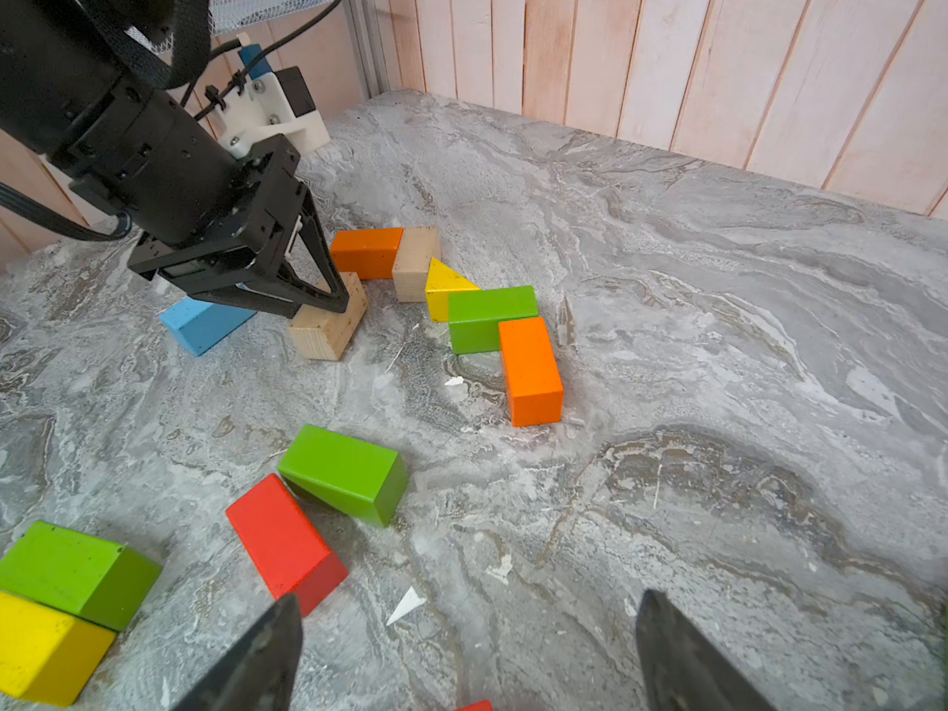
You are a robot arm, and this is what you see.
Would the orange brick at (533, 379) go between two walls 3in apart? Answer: yep
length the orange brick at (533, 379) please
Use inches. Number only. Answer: 2.5
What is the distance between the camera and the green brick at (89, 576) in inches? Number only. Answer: 7.9
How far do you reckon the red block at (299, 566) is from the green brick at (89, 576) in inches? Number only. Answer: 3.9
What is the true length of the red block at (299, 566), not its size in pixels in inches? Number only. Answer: 2.5
